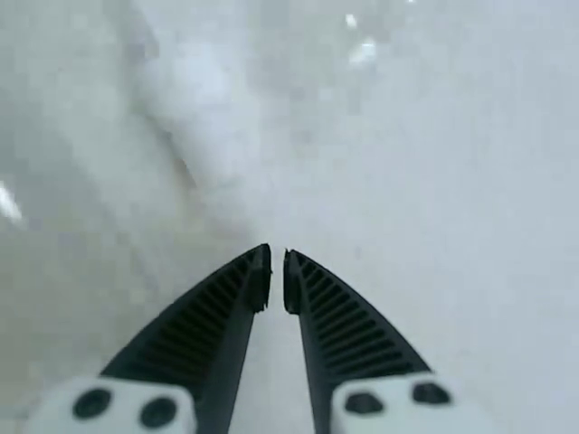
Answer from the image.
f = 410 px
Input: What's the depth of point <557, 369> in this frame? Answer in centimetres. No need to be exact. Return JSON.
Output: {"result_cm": 19}
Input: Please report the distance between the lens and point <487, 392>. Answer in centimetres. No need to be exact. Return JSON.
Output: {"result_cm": 18}
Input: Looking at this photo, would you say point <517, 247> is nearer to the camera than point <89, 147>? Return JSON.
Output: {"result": false}
